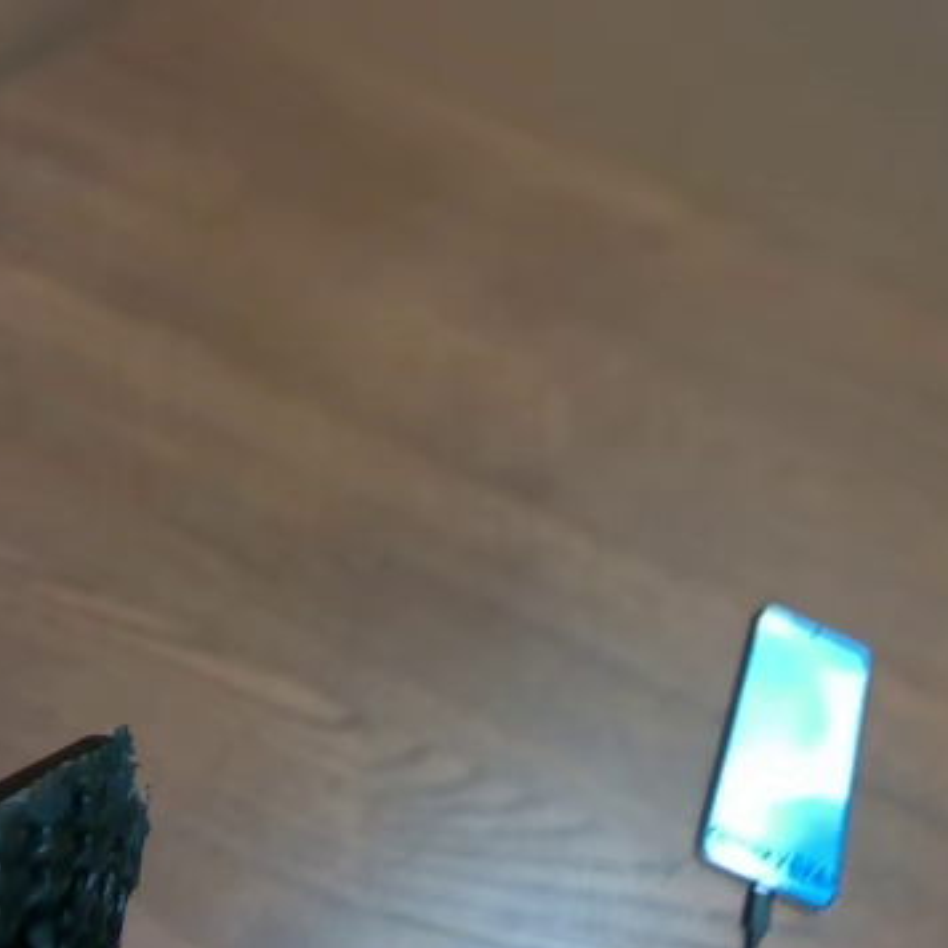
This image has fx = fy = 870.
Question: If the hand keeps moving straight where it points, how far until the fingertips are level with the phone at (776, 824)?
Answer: Approximately 0.260 m.

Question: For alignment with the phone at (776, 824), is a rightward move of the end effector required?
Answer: yep

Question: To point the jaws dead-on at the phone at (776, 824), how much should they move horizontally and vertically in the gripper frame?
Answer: Right: 0.117 m; down: 0.293 m.

